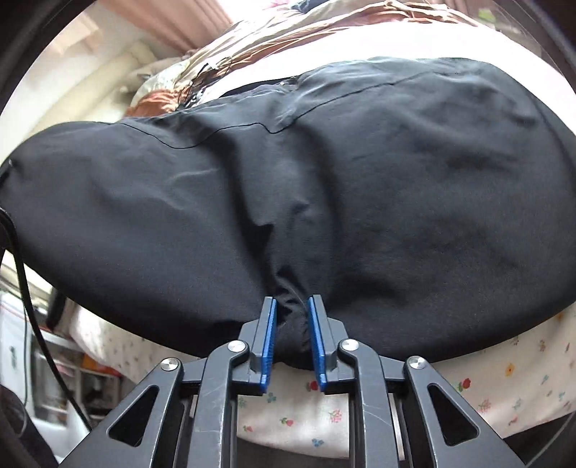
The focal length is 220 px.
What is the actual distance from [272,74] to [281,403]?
54.0 centimetres

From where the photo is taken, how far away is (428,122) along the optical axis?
11.2cm

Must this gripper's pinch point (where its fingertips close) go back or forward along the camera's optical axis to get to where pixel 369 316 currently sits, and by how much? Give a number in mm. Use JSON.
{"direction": "back", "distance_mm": 24}

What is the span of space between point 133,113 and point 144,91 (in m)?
0.158

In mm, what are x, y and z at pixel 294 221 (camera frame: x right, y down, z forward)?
(2, -17, 136)

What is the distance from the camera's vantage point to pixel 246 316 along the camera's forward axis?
117 millimetres

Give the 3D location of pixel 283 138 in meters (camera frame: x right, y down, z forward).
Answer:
(-0.007, -0.093, 0.171)

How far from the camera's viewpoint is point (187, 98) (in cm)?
66.3

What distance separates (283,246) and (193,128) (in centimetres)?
15.9

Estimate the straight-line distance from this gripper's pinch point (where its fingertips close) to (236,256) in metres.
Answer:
0.047

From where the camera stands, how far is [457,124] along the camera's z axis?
4.07 inches

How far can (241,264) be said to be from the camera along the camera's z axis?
13.2 cm

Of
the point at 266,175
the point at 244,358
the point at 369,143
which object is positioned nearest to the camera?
the point at 244,358

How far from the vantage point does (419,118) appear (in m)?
0.116

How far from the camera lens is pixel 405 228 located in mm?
108

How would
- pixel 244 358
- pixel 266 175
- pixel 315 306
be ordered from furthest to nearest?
pixel 266 175 → pixel 315 306 → pixel 244 358

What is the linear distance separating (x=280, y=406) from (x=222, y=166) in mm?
168

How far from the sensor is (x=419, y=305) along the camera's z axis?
9.6 centimetres

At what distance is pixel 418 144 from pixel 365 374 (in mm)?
133

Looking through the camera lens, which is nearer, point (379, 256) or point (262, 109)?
point (379, 256)

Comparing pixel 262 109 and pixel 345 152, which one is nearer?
pixel 345 152

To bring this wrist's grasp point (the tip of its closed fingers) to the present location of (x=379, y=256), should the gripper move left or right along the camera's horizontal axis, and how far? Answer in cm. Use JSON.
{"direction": "right", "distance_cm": 4.5}

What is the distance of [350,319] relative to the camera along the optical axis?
4.29 inches

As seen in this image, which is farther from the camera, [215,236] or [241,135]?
[241,135]

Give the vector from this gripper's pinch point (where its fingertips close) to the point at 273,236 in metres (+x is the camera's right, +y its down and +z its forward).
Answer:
(-0.012, -0.044, 0.005)

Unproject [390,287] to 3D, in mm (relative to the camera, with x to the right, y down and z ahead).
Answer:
(50, 20, 104)

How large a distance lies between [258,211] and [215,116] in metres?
0.132
